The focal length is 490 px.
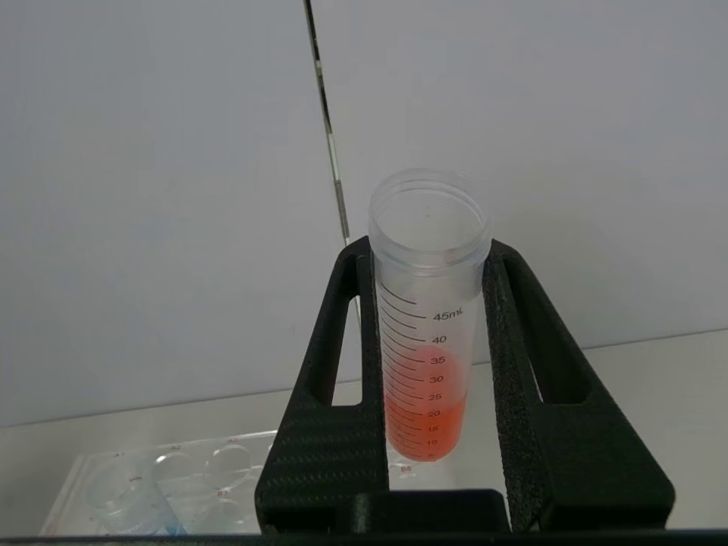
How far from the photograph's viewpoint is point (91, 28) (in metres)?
0.277

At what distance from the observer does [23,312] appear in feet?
1.303

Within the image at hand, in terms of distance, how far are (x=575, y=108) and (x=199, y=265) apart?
0.287m

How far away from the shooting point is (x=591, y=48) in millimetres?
289

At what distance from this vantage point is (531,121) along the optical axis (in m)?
0.315

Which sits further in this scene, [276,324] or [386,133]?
[276,324]

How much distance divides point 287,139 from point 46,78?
0.140 m

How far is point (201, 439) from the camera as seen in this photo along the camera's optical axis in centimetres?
43.0

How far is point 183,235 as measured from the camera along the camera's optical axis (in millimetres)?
357

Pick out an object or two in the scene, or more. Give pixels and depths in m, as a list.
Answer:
- orange-pigment test tube [428, 334]: 0.127 m

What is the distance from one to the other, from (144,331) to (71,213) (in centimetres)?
11.2

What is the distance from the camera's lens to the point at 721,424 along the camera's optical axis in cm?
37.3

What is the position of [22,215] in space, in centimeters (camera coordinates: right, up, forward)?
(-23.3, 3.9, 34.5)

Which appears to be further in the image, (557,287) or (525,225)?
(557,287)

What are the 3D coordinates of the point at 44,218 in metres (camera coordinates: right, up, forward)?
(-0.219, 0.037, 0.347)

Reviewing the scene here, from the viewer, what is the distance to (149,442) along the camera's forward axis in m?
0.436

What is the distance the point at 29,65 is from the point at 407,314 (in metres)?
0.291

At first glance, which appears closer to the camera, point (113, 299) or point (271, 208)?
point (271, 208)
